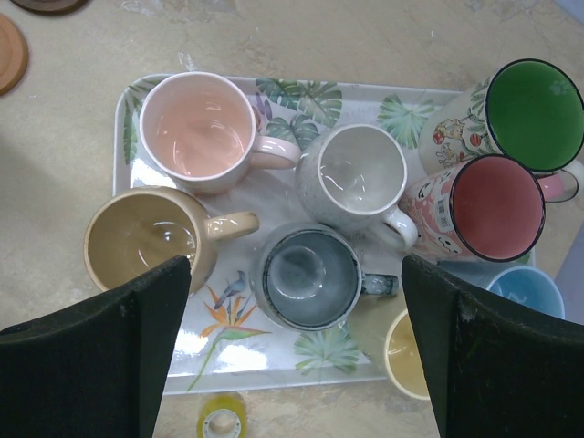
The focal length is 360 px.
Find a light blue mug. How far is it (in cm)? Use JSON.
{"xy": [308, 280], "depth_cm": 36.1}
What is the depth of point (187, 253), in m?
0.345
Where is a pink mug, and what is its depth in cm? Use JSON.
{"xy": [477, 210], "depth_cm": 35.4}
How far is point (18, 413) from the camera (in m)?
0.062
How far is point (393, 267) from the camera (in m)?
0.385
